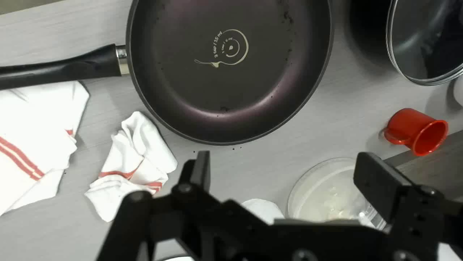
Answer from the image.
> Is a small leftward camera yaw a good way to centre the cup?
no
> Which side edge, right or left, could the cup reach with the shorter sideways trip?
right
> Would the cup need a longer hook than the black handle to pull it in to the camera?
yes
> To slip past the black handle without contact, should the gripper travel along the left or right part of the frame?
right
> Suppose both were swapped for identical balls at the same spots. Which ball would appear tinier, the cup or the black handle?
the cup
